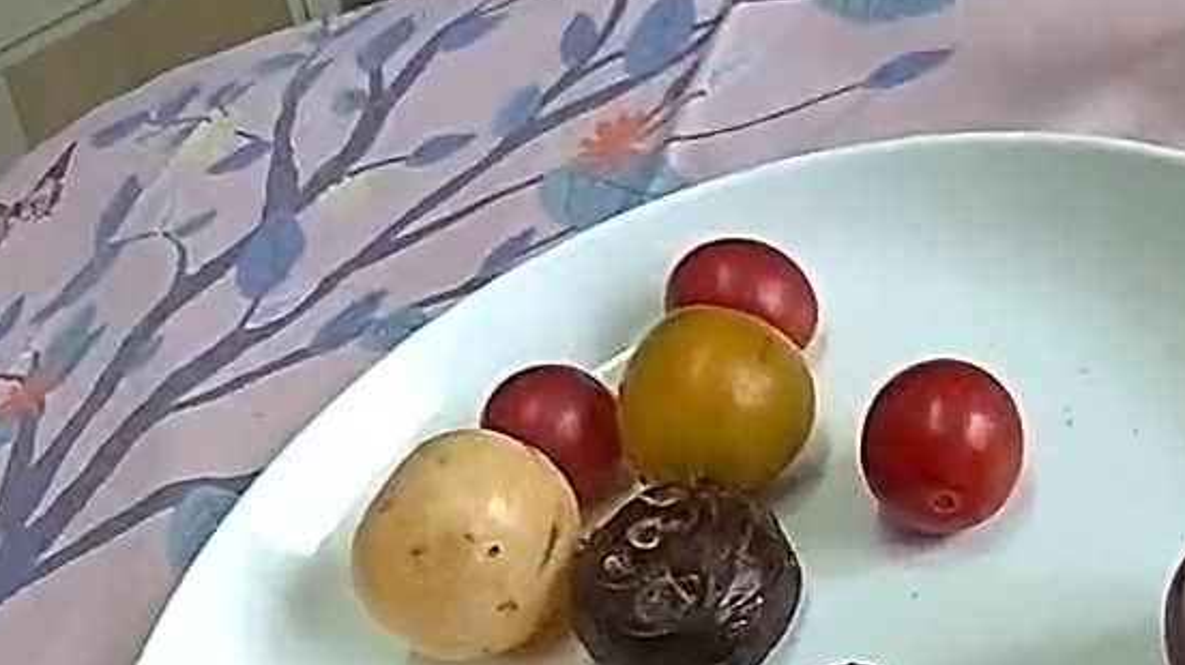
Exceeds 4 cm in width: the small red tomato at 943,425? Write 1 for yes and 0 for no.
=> 0
